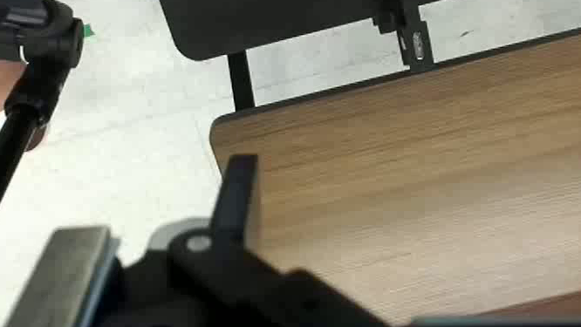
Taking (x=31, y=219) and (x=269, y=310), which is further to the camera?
(x=31, y=219)

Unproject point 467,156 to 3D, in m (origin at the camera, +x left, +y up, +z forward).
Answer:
(-0.166, 0.007, 0.591)

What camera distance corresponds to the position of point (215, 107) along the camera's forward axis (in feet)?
4.56

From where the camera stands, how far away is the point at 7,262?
1568mm

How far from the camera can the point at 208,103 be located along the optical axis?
54.46 inches

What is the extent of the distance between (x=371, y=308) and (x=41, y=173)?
1.00 m

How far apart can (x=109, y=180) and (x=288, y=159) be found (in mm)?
966

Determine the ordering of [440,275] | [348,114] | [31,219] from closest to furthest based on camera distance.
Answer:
[348,114], [440,275], [31,219]

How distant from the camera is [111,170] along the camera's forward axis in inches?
57.35

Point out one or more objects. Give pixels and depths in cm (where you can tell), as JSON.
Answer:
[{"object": "wooden table", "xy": [432, 166], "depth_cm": 59.7}, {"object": "black stand", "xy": [3, 166]}]

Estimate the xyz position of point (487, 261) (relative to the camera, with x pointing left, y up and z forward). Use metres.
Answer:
(-0.202, -0.099, 0.654)

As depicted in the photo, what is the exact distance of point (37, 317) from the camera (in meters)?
0.10

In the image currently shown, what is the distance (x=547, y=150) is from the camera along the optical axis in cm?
58.9

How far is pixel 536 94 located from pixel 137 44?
0.94 m

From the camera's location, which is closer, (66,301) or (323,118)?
(66,301)

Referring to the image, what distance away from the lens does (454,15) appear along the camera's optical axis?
4.179ft

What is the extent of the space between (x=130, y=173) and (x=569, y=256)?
1.03m

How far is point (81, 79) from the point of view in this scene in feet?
4.42
